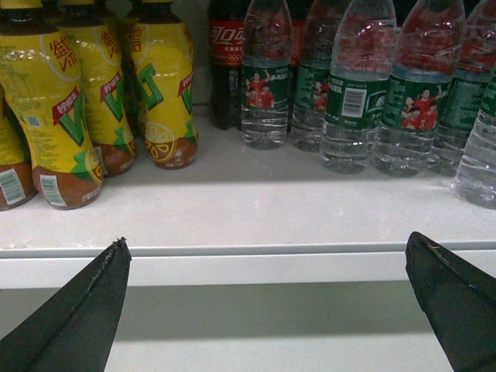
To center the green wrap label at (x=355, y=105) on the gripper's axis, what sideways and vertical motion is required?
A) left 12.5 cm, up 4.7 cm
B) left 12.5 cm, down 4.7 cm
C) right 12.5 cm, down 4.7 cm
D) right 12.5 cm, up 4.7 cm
C

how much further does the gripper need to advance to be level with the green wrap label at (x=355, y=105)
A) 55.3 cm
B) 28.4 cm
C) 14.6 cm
B

